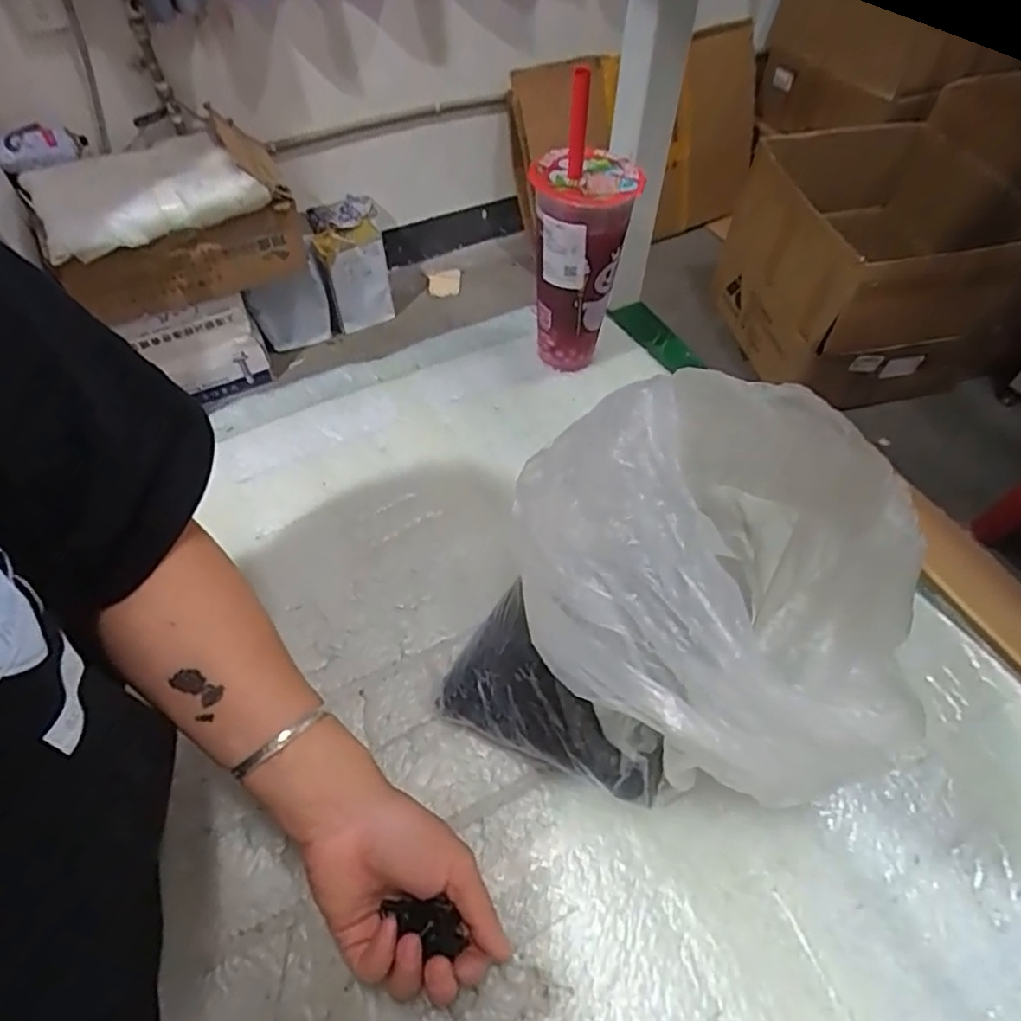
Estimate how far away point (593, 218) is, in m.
0.50
